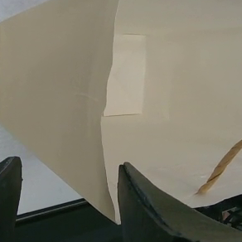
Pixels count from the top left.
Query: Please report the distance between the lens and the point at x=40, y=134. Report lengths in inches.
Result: About 9.0in.
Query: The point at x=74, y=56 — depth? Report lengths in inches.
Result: About 6.9in.
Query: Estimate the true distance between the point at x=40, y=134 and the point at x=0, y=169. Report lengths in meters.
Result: About 0.108m.
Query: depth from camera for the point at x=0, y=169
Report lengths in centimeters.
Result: About 12.1cm.
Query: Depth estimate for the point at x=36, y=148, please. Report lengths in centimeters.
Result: About 23.7cm.
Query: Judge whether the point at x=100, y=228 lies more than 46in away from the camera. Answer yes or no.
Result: No.
